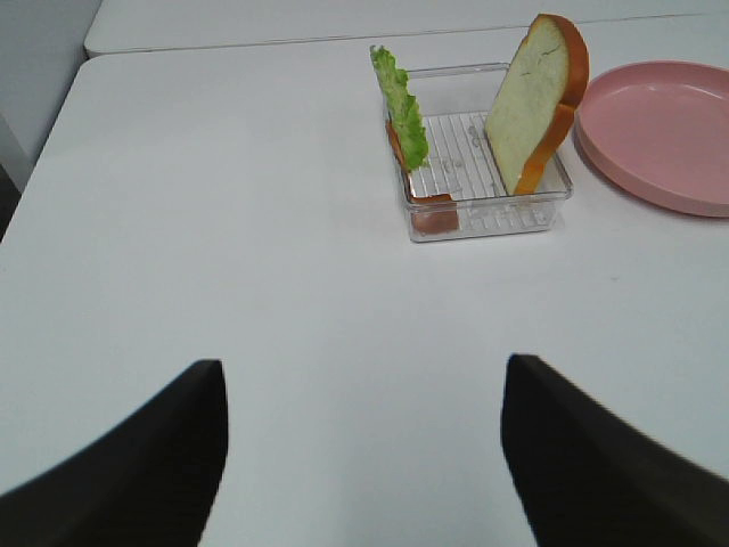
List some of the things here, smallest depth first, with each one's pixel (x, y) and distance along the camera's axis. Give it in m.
bread slice: [533, 108]; 0.465 m
green lettuce leaf: [406, 117]; 0.484 m
clear plastic basket: [460, 193]; 0.514 m
pink plate: [657, 130]; 0.557 m

